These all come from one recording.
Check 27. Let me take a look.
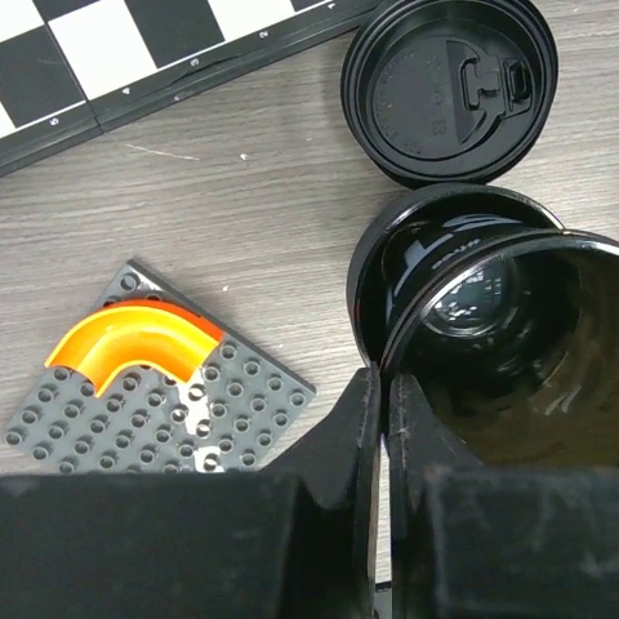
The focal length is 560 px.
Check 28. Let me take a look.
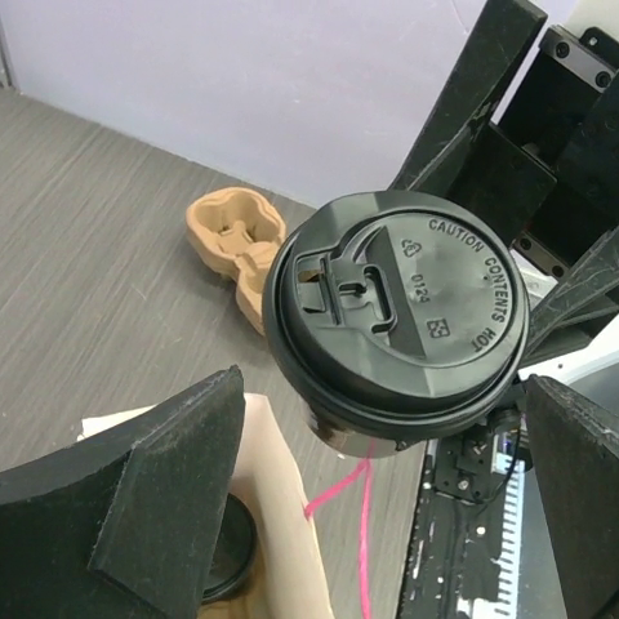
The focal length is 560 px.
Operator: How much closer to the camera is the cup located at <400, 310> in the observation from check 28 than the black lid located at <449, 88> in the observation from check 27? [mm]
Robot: 73 millimetres
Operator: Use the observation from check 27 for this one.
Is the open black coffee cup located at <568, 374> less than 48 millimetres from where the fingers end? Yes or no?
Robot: no
